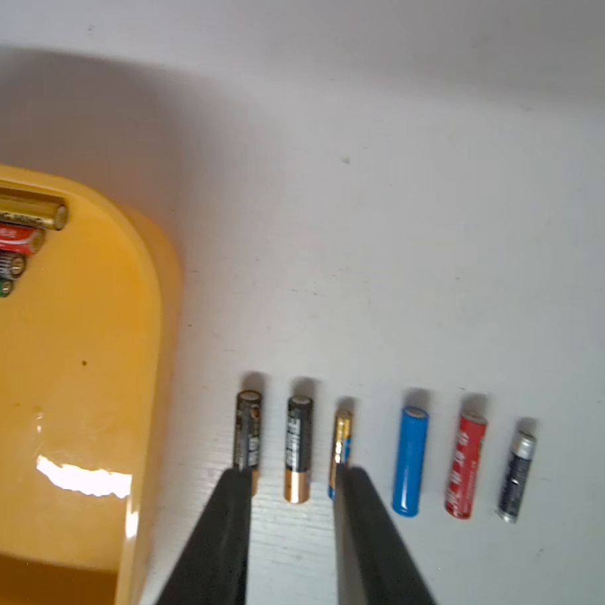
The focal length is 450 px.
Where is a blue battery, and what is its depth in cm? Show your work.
Pixel: (412, 445)
Edge pixels: (403, 515), (416, 407)
Size in the image = √((416 − 403)² + (515 − 407)²) = 109 px
Actual size ≈ 5.2 cm
Distance = focal length × actual size / size in the image = 450 × 5.2 / 109 = 21.5 cm
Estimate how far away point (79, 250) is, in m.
0.236
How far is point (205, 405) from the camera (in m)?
0.239
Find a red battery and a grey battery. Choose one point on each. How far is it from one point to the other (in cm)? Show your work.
Red battery: pixel (460, 490), depth ≈ 22.1 cm
Grey battery: pixel (522, 442), depth ≈ 22.4 cm
Gap in the image plane ≈ 3.8 cm
Depth gap = 22.4 − 22.1 = 0.3 cm
Total distance = √(gap in the image plane² + depth gap²) = √(3.8² + 0.3²) = 3.8 cm
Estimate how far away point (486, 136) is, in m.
0.223
